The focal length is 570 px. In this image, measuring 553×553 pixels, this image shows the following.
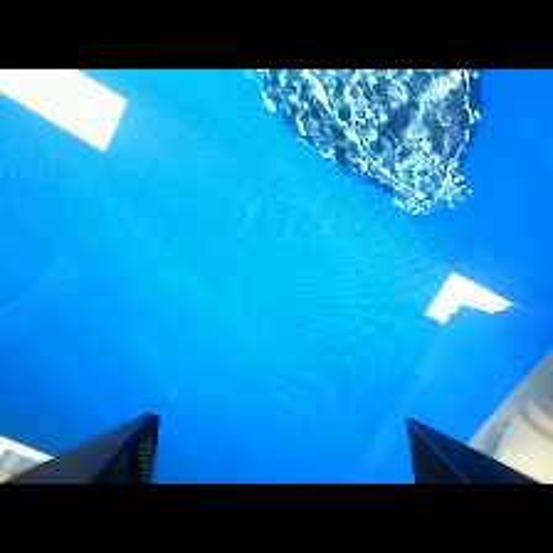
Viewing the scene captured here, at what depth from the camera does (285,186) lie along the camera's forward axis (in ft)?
1.051

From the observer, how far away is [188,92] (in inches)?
11.80

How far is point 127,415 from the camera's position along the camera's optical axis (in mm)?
389

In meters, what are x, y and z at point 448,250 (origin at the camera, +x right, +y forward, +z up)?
(0.122, 0.334, 0.034)

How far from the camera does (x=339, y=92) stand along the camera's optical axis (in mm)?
298

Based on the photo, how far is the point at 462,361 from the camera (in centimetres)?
36.6

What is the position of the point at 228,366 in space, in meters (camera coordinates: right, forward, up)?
(-0.008, 0.371, -0.038)

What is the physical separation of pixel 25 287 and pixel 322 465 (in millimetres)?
234

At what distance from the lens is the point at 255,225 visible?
0.330 m

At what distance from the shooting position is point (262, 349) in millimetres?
365

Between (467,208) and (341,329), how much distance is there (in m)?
0.102

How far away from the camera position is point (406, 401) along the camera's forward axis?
0.379 meters

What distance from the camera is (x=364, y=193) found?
0.321m

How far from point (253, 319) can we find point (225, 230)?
0.060 metres

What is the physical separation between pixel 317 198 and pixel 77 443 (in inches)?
9.30

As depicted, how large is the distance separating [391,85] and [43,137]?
18.9 centimetres

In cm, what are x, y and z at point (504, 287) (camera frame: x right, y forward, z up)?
(16.0, 34.3, 1.2)

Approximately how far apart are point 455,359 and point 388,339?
46mm
